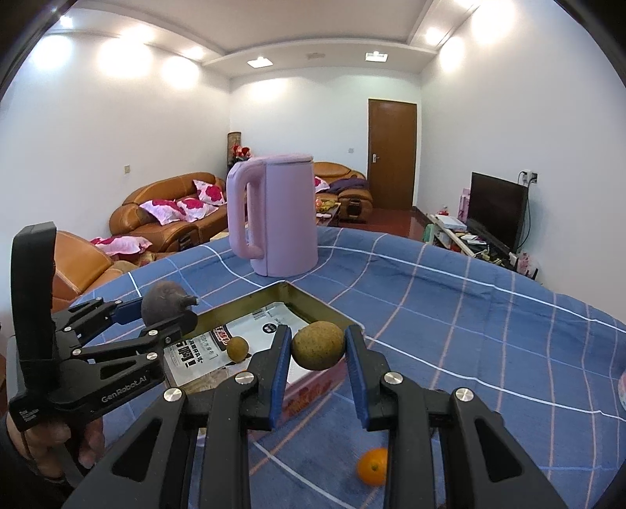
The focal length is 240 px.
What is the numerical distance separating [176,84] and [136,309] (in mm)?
3839

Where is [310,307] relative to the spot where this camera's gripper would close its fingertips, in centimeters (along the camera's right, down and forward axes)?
(-0.8, 1.2, 18.0)

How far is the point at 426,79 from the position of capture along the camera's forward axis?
2.71 m

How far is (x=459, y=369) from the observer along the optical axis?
231 millimetres

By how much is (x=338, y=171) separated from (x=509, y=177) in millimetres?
2769

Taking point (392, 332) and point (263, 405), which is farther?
point (392, 332)

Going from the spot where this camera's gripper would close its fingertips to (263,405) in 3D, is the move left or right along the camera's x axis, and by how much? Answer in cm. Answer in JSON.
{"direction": "left", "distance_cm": 1.7}

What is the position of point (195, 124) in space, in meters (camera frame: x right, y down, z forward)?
(-1.877, -2.249, 2.896)

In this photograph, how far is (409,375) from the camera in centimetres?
23.3

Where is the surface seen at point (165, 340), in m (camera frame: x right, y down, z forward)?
(-0.107, 0.051, 0.142)

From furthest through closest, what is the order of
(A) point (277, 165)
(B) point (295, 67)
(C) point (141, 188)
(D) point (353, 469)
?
1. (B) point (295, 67)
2. (C) point (141, 188)
3. (A) point (277, 165)
4. (D) point (353, 469)

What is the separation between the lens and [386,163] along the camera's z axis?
3848 millimetres

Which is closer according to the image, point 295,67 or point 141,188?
point 141,188

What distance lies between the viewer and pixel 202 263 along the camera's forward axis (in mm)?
437

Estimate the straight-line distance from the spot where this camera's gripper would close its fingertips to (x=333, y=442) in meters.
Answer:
0.12

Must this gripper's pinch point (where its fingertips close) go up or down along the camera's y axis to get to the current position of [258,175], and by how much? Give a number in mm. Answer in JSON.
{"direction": "up", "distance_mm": 183}

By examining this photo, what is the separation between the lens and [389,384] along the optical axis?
0.07 meters

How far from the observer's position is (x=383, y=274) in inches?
16.18

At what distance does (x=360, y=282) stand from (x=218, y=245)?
31.2cm

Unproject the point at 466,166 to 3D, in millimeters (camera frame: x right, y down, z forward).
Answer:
(1606, -1088, 2018)

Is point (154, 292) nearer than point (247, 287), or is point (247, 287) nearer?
point (154, 292)

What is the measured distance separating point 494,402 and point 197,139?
4.15 metres

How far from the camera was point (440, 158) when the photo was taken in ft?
9.03

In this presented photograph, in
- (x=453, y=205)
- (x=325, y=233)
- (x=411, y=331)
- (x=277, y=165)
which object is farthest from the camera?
(x=453, y=205)

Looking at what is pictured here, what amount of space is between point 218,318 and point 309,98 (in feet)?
14.65

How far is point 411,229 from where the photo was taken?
10.549 feet

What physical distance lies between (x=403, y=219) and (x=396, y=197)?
27.16 inches
